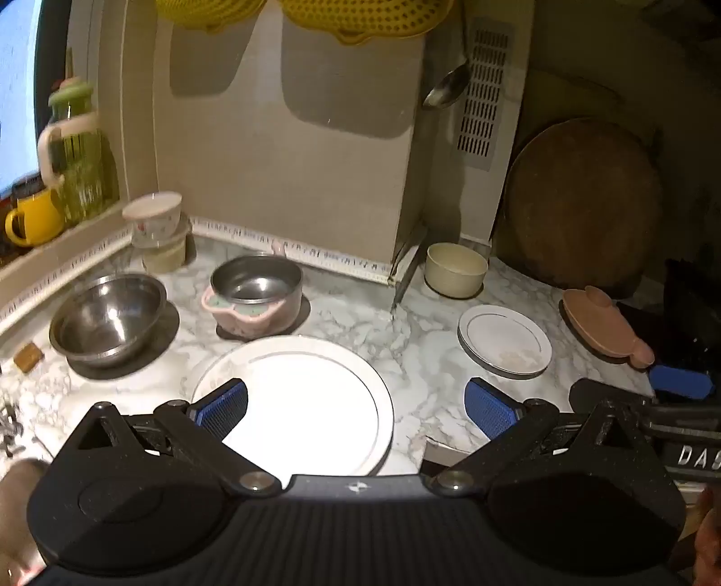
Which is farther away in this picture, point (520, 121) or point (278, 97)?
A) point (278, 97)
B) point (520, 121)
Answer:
B) point (520, 121)
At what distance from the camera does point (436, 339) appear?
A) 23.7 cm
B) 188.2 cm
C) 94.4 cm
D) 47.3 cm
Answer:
D) 47.3 cm
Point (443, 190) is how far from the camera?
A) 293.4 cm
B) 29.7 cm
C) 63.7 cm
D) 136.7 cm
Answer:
C) 63.7 cm
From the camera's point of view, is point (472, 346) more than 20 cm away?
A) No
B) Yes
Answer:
B) Yes
